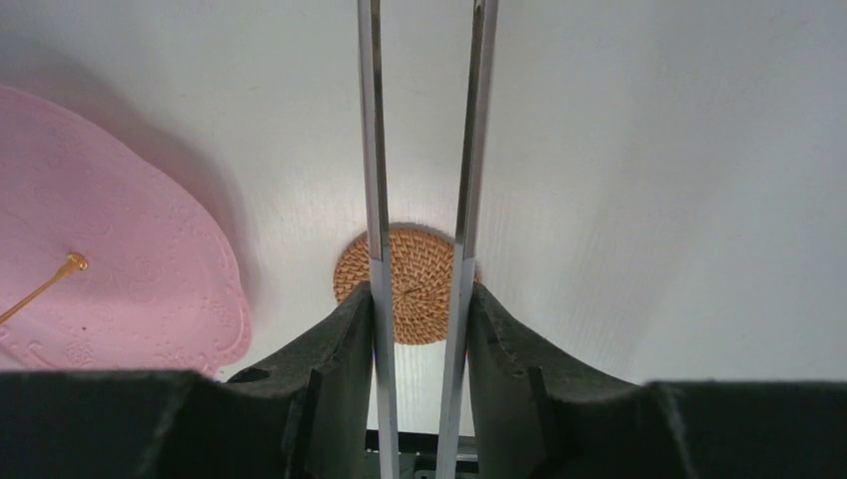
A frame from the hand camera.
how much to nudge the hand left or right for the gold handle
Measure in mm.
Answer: Left 243 mm.
